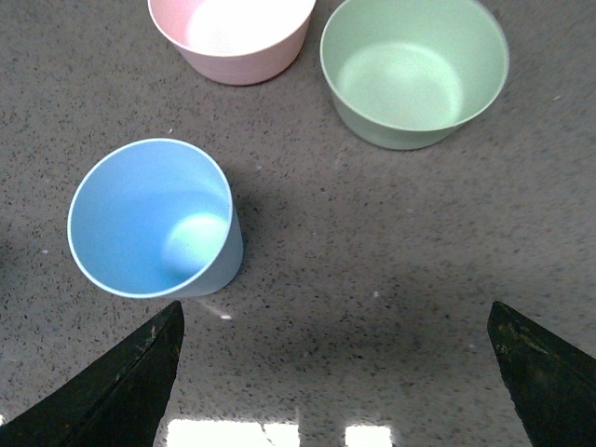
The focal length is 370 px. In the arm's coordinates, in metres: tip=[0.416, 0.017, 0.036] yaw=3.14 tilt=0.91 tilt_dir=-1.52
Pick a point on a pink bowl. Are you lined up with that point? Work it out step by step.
Pink bowl: pixel (238, 42)
Where the gripper would land if lowered vertically: (324, 347)
Offset right in the image: about -0.065 m
Offset up in the image: about 0.233 m
Image right, in the arm's axes = (cos(yaw), sin(yaw)) = (cos(3.14), sin(3.14)) = (-1.000, 0.002)
Image up, in the arm's axes = (-sin(yaw), cos(yaw)) = (-0.002, -1.000)
Move = offset right * image right + offset up * image up = -0.065 * (-1.000, 0.002) + 0.233 * (-0.002, -1.000) = (0.065, -0.233) m
New position = tip + move = (0.416, 0.017) + (0.065, -0.233) = (0.481, -0.216) m
Distance to move = sqrt(0.065^2 + (-0.233)^2) = 0.242 m
Lined up (within 0.02 m)? 0.242 >= 0.02, so no
